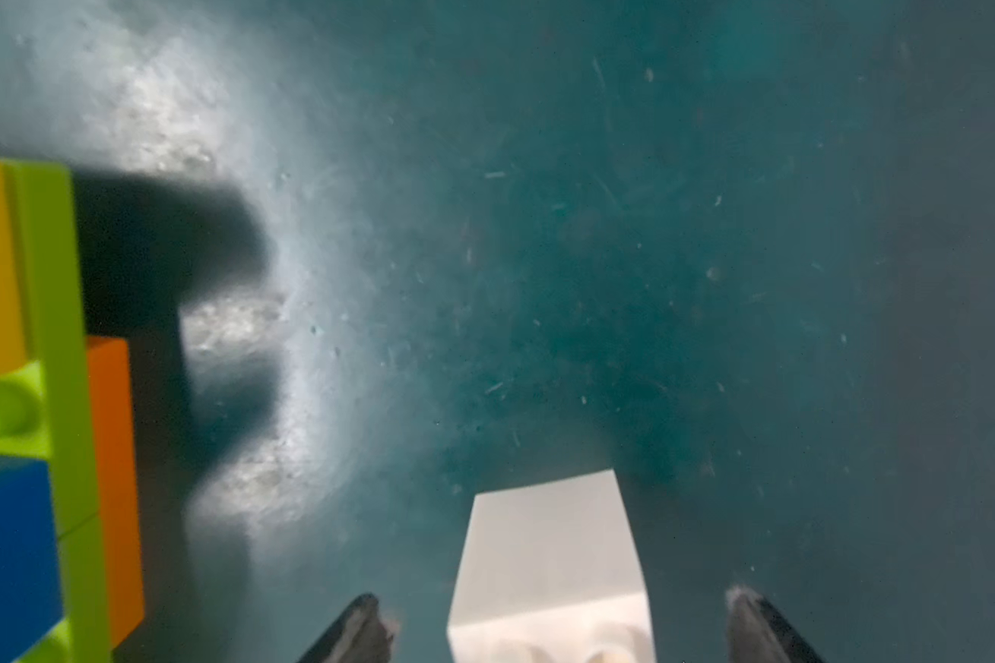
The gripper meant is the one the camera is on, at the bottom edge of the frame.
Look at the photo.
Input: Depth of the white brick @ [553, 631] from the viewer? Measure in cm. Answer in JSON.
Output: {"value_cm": 8.1}
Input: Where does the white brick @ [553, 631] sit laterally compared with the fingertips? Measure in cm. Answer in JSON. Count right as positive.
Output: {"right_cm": -0.2}
